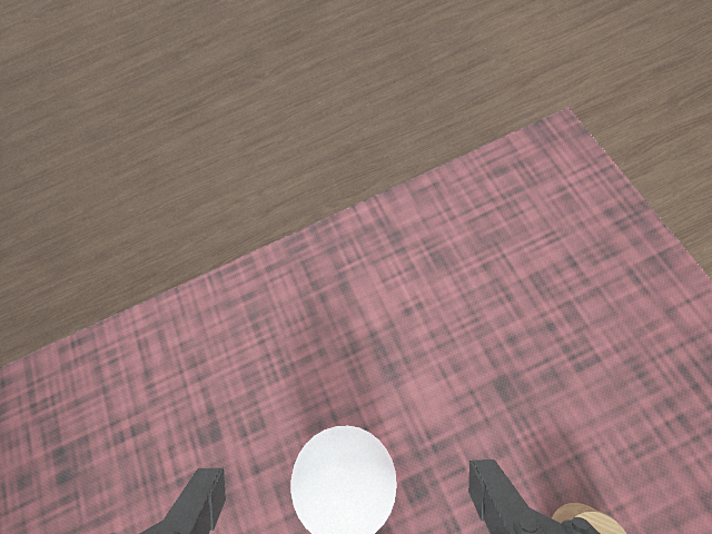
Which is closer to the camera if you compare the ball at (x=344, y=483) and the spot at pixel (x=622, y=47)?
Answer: The ball at (x=344, y=483).
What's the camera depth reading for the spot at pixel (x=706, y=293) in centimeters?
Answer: Roughly 26.2 cm.
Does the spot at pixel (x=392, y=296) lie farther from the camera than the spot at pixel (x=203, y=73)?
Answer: no
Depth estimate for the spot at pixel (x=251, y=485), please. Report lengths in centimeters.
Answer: I'd say 25.3 cm.
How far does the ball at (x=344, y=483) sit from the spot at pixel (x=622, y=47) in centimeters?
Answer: That's roughly 142.9 cm.
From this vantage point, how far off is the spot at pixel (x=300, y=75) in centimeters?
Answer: About 126.0 cm from the camera.
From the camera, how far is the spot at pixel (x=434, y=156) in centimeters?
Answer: Roughly 111.5 cm.
